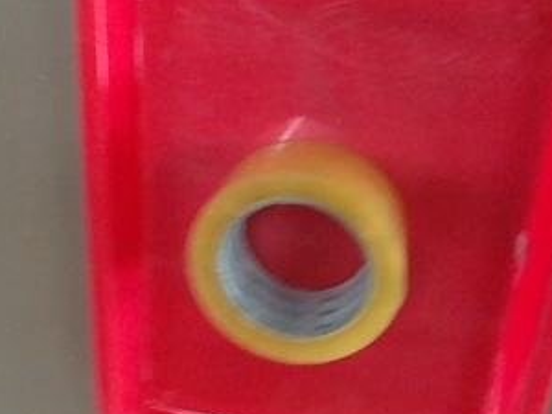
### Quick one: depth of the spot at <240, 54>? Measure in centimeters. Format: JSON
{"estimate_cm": 38.0}

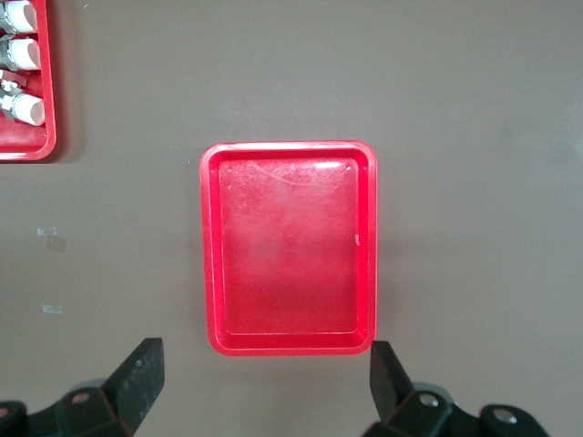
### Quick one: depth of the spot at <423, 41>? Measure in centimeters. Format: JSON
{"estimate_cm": 53.0}

